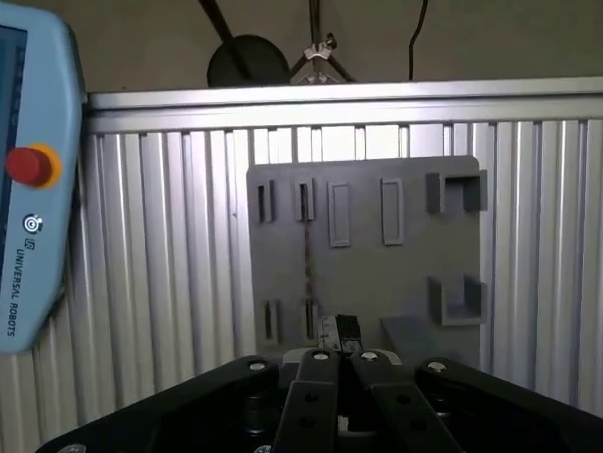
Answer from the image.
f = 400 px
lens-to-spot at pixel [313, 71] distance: 36.5 in
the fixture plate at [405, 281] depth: 14.0 in
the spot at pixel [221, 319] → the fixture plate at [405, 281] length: 6.9 in
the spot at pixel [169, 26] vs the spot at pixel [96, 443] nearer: The spot at pixel [96, 443]
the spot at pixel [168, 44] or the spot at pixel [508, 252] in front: The spot at pixel [508, 252]
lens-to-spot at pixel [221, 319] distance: 14.7 in
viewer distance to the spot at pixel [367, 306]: 14.2 in
